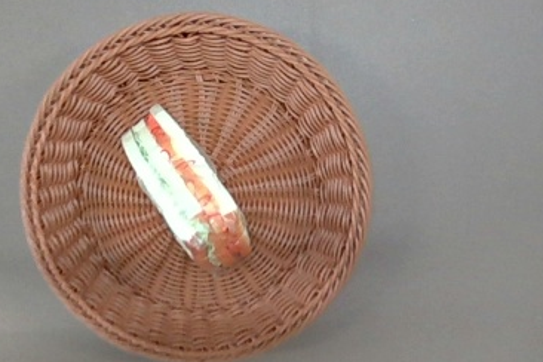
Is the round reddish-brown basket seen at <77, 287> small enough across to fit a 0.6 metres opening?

yep

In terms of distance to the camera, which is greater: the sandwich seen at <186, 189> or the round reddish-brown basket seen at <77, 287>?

the round reddish-brown basket

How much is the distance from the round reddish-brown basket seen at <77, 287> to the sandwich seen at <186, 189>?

around 150 millimetres

